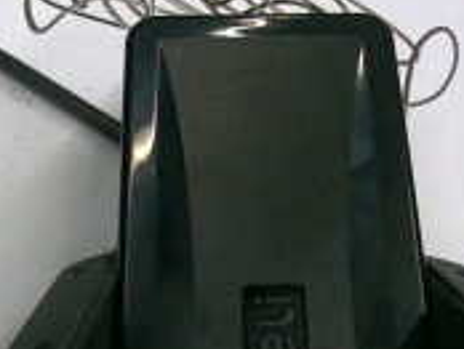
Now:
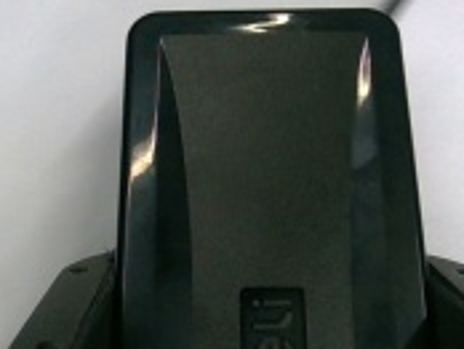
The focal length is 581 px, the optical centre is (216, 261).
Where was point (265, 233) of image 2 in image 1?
moved
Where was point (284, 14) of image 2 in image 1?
moved
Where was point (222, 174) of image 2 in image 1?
moved
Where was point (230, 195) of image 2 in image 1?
moved
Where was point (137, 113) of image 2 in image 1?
on the gripper
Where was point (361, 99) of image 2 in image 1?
moved
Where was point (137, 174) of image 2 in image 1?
moved
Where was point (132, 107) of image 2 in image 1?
on the gripper
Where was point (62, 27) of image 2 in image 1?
out of view
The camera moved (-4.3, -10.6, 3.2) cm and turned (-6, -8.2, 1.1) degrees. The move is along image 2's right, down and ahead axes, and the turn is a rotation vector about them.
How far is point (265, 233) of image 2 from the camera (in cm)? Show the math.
Same point in image 1: it moved, so can't triangulate
Estimated depth ≈ 8.1 cm
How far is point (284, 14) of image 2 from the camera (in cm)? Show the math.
Same point in image 1: it moved, so can't triangulate
Estimated depth ≈ 9.2 cm
